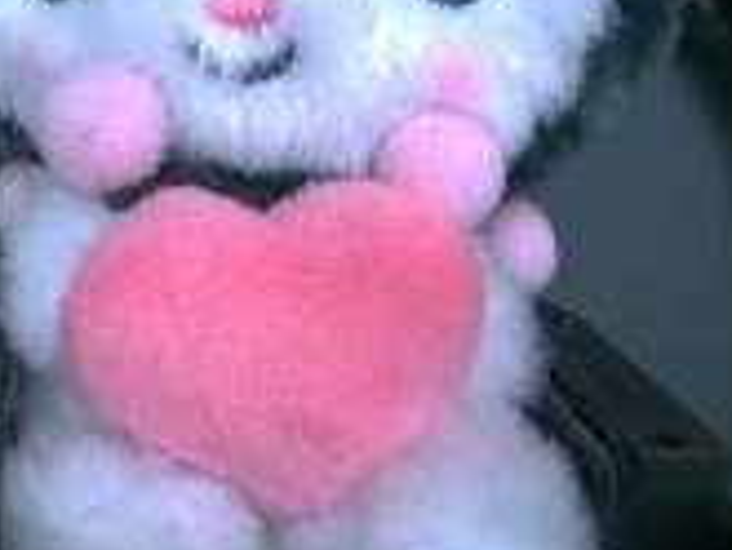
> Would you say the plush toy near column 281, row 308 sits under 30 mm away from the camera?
No.
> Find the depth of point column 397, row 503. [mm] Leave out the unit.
60
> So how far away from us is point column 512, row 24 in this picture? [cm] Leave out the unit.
6.9
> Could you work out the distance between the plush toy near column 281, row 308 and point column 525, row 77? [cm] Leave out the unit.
2.4
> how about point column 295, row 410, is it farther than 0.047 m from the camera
Yes.
